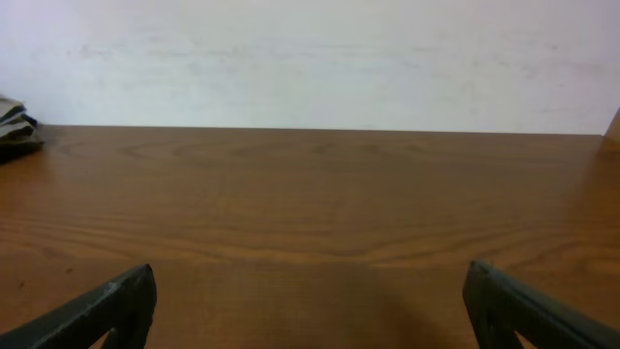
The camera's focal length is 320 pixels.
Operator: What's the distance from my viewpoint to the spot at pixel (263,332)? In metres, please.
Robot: 0.256
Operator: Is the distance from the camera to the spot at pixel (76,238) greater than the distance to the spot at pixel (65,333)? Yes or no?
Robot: yes
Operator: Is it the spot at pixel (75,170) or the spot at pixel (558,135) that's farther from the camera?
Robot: spot at pixel (558,135)
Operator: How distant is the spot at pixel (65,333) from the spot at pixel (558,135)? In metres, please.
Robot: 0.771
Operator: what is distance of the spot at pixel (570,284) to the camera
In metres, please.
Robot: 0.296
